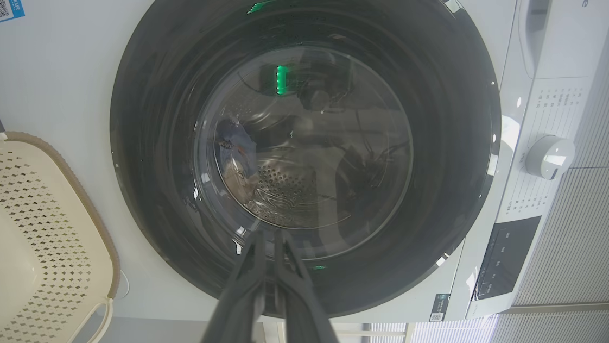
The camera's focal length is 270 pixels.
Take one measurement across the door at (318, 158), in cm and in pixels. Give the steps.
Actual span ≈ 44.6 cm
Opposite edges: (113, 158), (488, 158)
Span in the image = 488 - 113 = 375 px
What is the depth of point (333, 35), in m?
0.285
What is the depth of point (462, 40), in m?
0.250
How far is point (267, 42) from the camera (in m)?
0.297
